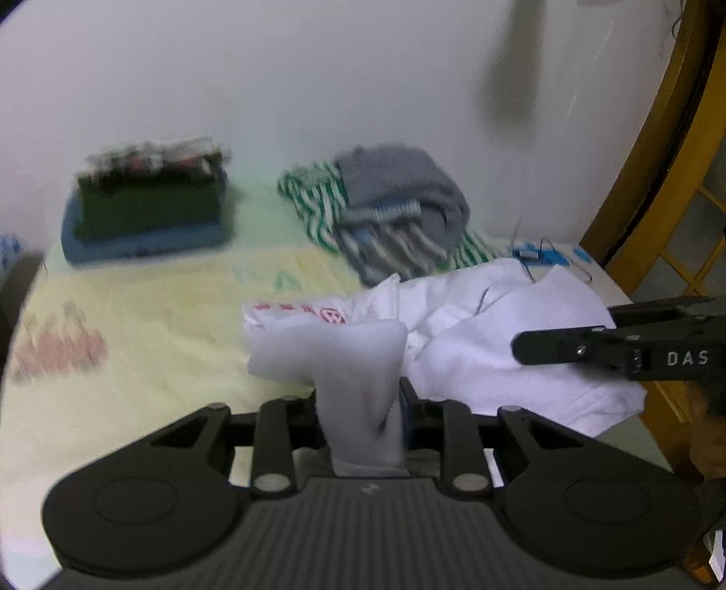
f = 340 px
depth at the white shirt at (x=499, y=345): 7.0 inches.
camera-to-surface at (x=213, y=490) distance: 2.1 inches.
the surface at (x=146, y=319) distance from viewpoint: 11.6 inches.
the surface at (x=365, y=253) vs the surface at (x=143, y=214) nearer: The surface at (x=143, y=214).
the surface at (x=648, y=246) camera depth: 45.2 inches.
depth to the surface at (x=587, y=261): 44.5 inches.
